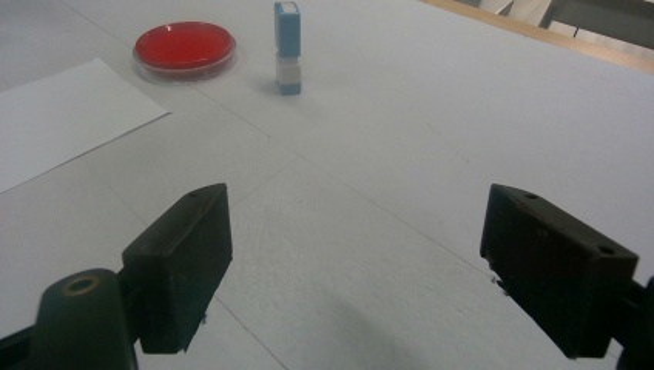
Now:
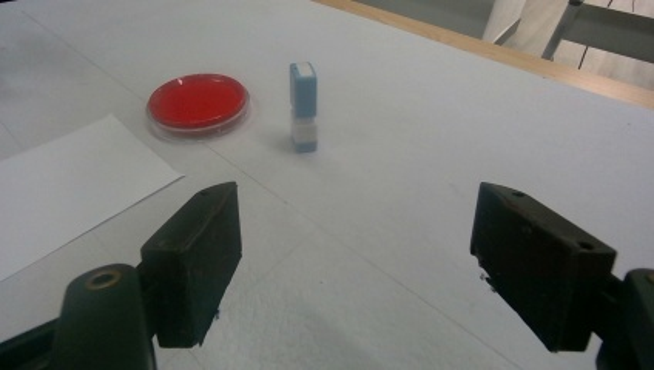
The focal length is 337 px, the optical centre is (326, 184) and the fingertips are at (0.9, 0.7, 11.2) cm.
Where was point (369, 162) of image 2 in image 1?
[352, 104]
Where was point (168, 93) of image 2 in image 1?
[156, 37]
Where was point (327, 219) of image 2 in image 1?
[309, 151]
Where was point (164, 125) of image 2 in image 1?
[151, 66]
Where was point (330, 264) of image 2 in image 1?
[311, 187]
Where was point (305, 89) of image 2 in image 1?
[289, 26]
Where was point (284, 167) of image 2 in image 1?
[269, 106]
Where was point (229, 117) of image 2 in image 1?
[215, 61]
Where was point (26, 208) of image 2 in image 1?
[14, 138]
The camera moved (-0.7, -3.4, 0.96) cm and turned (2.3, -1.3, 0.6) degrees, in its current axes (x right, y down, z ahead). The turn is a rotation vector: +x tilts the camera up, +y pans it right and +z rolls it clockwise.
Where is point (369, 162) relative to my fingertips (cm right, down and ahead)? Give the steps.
Same point in image 1: (352, 104)
Lens distortion: small
Without the rotation = (352, 104) rotated by (-2.3, 1.3, -0.6) degrees = (359, 118)
Disparity in y = 118 - 162 = -44 px
Pixels from centre = 118 - 184 = -66 px
Depth = (focal length · move down - pixels from centre · move ahead) / disparity = (337 · (-3.4) - (-66) · 0.96) / (-44) = (-1145.8 - (-63.36)) / (-44) = -1082.44 / (-44) = 24.6 cm
Right of the camera = (x - centre x) · depth / focal length = (369 - 326) · 24.6 / 337 = 3.1 cm
Down from the camera = (y - centre y) · depth / focal length = (162 - 184) · 24.6 / 337 = -1.6 cm
From the fingertips = (right, down, depth) - fingertips = (3.1, -1.6, 24.6) - (0.9, 0.7, 11.2) = (2.2, -2.3, 13.4) cm
Would the fingertips close on that exact spot? no
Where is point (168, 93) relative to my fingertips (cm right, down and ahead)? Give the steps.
Same point in image 1: (156, 37)
Lens distortion: small
Without the rotation = (156, 37) rotated by (-2.3, 1.3, -0.6) degrees = (167, 56)
Disparity in y = 56 - 93 = -37 px
Pixels from centre = 56 - 184 = -128 px
Depth = (focal length · move down - pixels from centre · move ahead) / disparity = (337 · (-3.4) - (-128) · 0.96) / (-37) = (-1145.8 - (-122.88)) / (-37) = -1022.92 / (-37) = 27.6 cm
Right of the camera = (x - centre x) · depth / focal length = (168 - 326) · 27.6 / 337 = -12.9 cm
Down from the camera = (y - centre y) · depth / focal length = (93 - 184) · 27.6 / 337 = -7.5 cm
From the fingertips = (right, down, depth) - fingertips = (-12.9, -7.5, 27.6) - (0.9, 0.7, 11.2) = (-13.8, -8.2, 16.4) cm
Would the fingertips close on that exact spot? no
